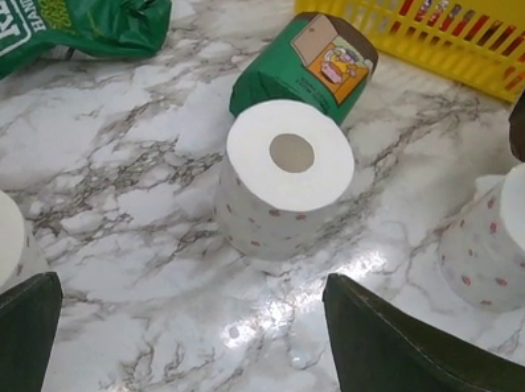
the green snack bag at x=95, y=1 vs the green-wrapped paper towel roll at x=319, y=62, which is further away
green snack bag

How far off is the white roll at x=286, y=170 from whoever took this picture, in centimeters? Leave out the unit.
42.5

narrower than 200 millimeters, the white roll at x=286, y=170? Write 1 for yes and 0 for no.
1

